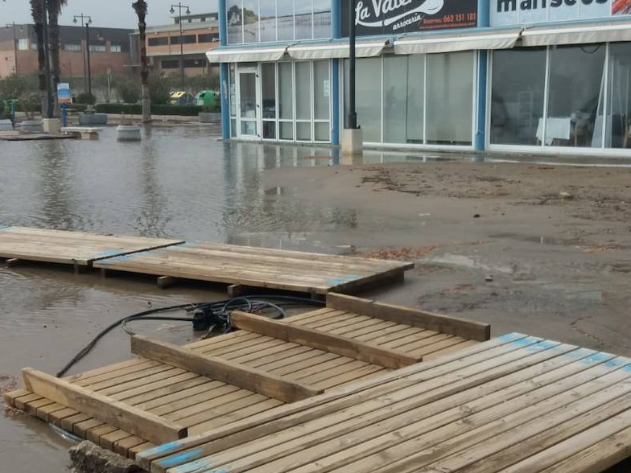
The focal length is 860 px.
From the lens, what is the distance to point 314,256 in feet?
30.9

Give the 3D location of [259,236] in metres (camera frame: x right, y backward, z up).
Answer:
(-0.74, -11.43, 0.01)

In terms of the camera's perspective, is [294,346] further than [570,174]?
No

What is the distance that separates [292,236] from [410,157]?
12.8 metres

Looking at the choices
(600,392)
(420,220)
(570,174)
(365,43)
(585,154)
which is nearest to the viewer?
(600,392)

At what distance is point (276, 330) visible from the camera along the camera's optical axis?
6.65 metres

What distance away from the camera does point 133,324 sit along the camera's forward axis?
24.3ft

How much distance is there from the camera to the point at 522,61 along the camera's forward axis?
23.3m

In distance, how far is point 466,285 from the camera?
27.5 ft

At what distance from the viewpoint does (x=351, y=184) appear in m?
16.9

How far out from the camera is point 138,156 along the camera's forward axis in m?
25.5

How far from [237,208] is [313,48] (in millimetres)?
14872

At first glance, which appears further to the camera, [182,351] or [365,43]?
[365,43]

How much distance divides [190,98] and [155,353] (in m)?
65.1

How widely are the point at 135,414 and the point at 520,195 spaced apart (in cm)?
1105

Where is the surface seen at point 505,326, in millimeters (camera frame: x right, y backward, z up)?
(1522, -6935, -720)

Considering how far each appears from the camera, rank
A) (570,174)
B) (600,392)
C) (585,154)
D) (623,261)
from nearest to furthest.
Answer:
(600,392)
(623,261)
(570,174)
(585,154)

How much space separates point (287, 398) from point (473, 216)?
793 centimetres

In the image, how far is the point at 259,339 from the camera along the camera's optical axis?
664 cm

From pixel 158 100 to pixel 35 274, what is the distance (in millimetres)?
56672

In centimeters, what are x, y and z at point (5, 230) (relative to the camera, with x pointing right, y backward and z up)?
(-418, -1169, 8)

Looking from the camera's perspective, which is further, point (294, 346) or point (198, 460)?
point (294, 346)

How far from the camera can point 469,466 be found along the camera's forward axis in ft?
13.0
